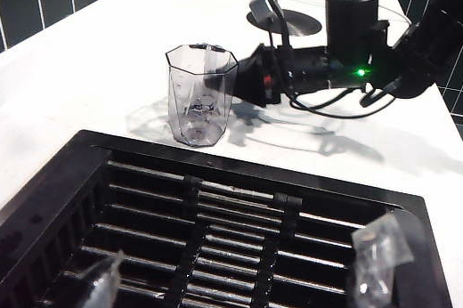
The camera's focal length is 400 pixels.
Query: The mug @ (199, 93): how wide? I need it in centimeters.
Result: 7.0
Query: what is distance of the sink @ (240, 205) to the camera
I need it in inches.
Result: 17.2
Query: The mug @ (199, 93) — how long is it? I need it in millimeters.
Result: 121
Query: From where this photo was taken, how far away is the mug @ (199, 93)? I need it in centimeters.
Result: 43.8
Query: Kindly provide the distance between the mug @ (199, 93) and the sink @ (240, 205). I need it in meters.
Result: 0.129
